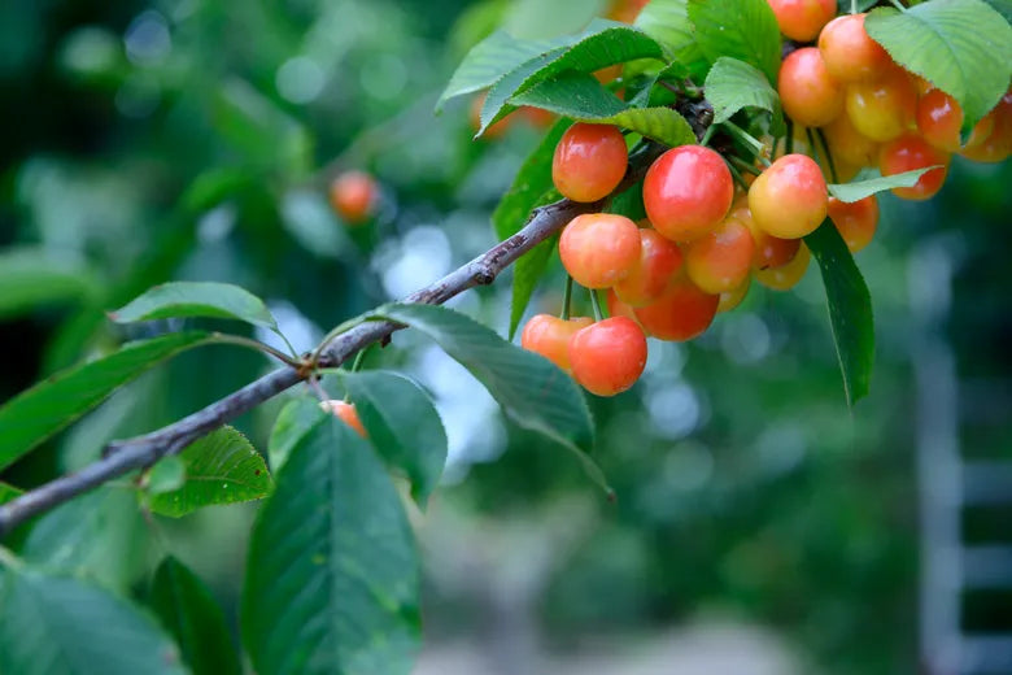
Question: depth from camera for the cherry near <688, 192>
(in centimeters) Format: JSON
Answer: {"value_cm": 36.4}

Question: Width across the cherry near <688, 192>, please. (in centimeters) Format: JSON
Answer: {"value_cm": 2.2}

Question: How much distance separates the camera from the green leaf near <510, 377> in centimeters? Format: JSON
Answer: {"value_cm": 33.7}

Question: Report the point-to-point distance between the green leaf near <510, 377> and the cherry near <688, 192>. (in centimeters) Format: JSON
Answer: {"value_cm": 6.8}

